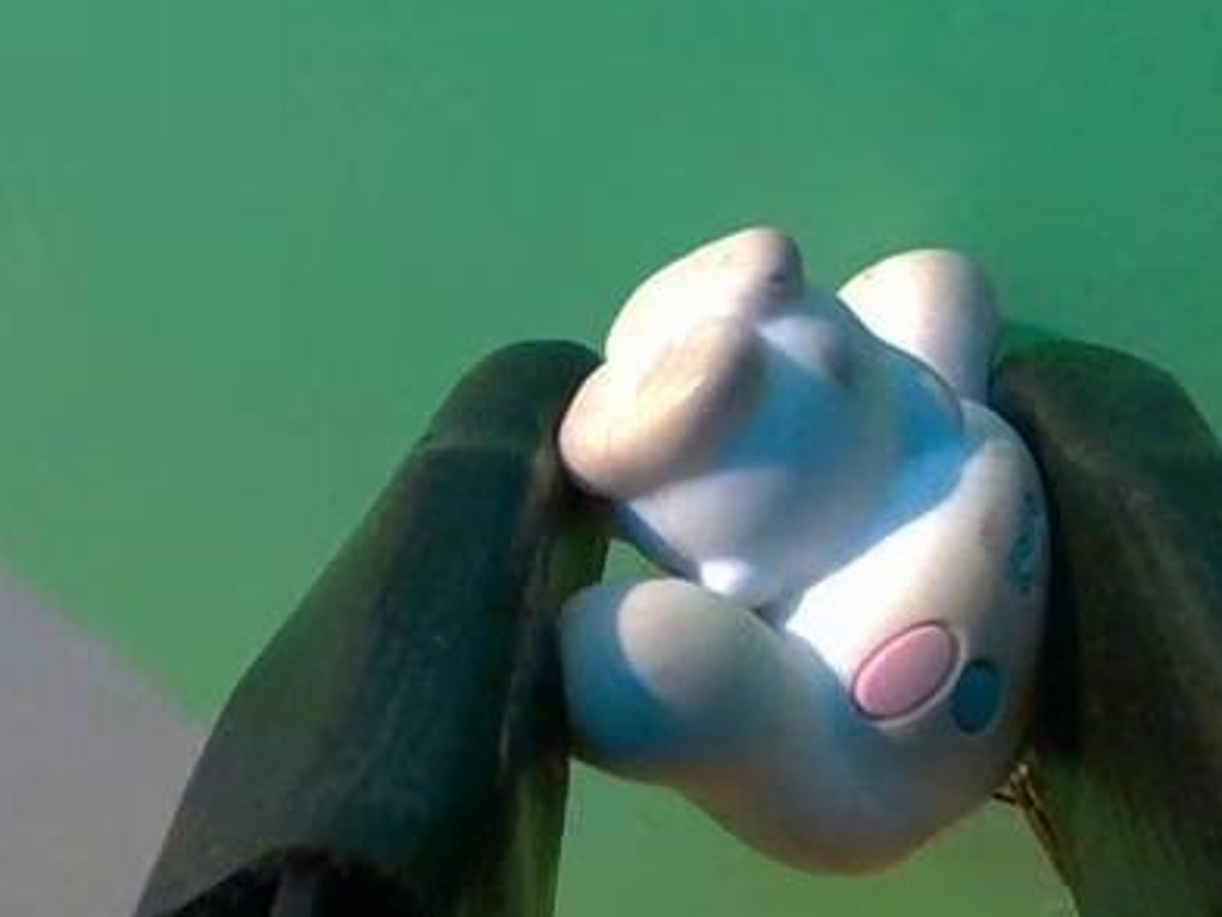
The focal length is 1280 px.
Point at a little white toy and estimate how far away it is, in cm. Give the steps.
Pixel: (799, 450)
Endpoints: (802, 266), (802, 865)
Size in the image = 865 - 266 = 599 px
Actual size ≈ 3.6 cm
Distance = focal length * actual size / size in the image = 1280 * 3.6 / 599 = 7.7 cm
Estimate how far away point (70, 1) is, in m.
0.115
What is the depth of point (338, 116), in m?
0.113
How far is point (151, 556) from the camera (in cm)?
14.8
